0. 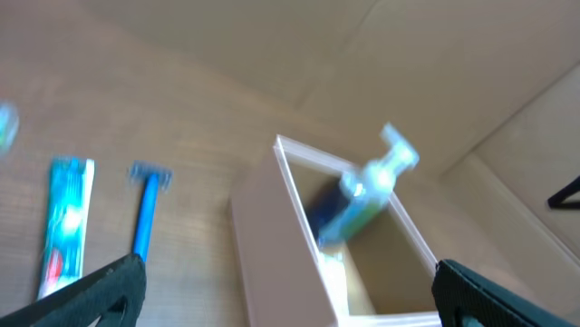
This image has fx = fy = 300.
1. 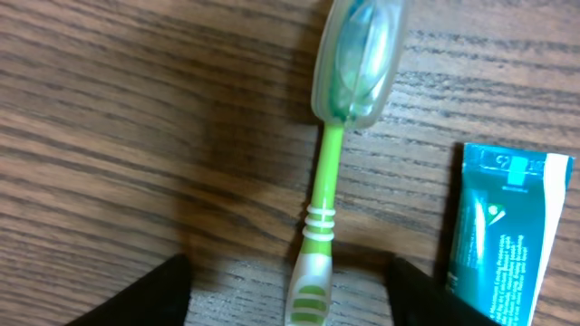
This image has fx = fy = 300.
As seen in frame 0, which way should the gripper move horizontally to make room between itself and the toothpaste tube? right
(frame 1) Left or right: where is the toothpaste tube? right
